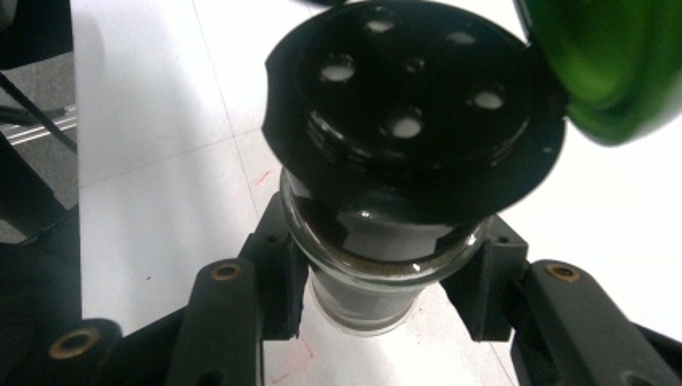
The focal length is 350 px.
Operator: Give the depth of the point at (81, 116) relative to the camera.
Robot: ~10.1 in.
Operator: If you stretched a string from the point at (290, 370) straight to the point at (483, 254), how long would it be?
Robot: ~5.3 in.
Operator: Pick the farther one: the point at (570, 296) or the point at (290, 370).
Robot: The point at (290, 370).
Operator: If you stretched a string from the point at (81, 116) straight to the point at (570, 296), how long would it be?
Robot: ~12.3 in.
